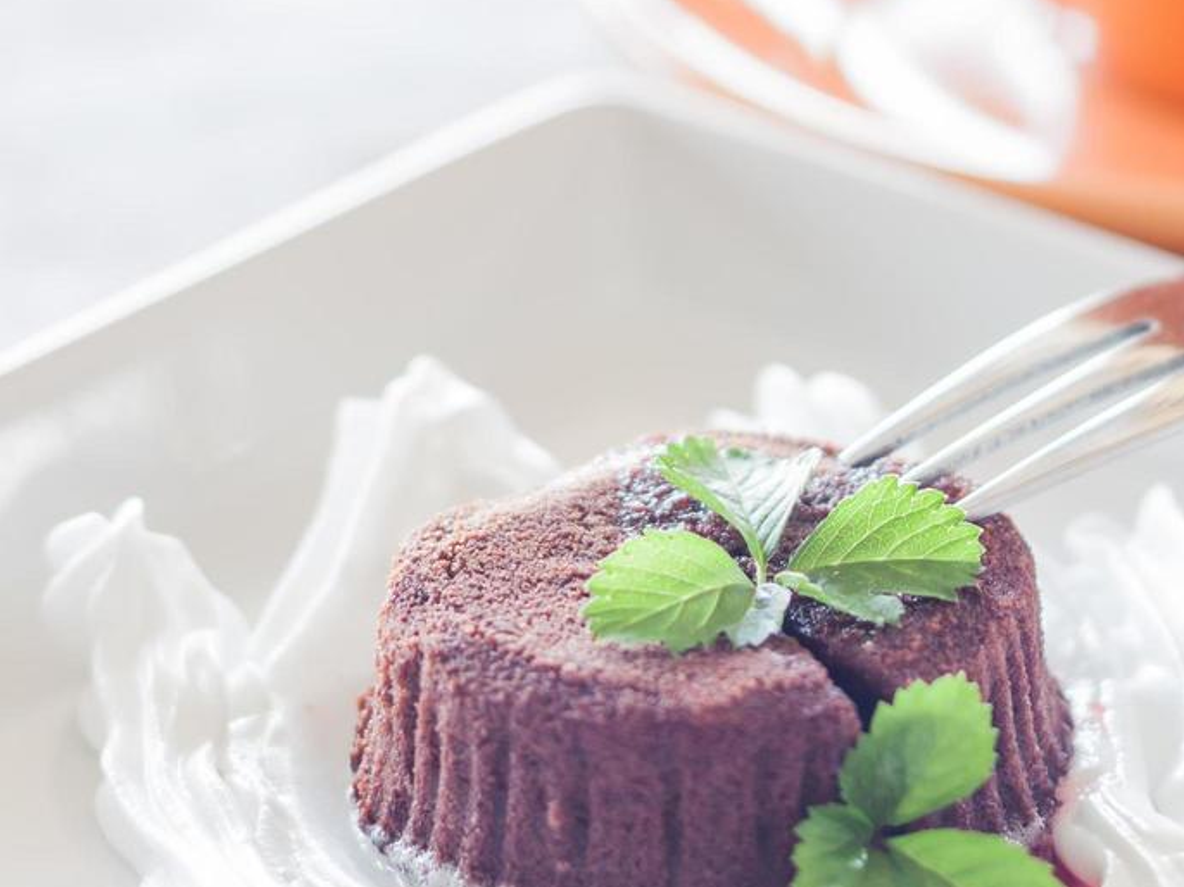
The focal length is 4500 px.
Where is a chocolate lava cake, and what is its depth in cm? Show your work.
Pixel: (654, 727)
Edges: (354, 737), (1060, 696)
Size in the image = √((1060 - 354)² + (737 - 696)²) = 707 px
Real size ≈ 6.8 cm
Depth = focal length × real size / size in the image = 4500 × 6.8 / 707 = 43.3 cm
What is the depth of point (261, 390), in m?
0.514
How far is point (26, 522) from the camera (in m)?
0.485
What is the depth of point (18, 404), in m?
0.489
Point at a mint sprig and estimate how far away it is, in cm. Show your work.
Pixel: (762, 508)
Edges: (594, 575), (979, 528)
Size in the image = √((979 - 594)² + (575 - 528)²) = 388 px
Real size ≈ 3.8 cm
Depth = focal length × real size / size in the image = 4500 × 3.8 / 388 = 44.1 cm
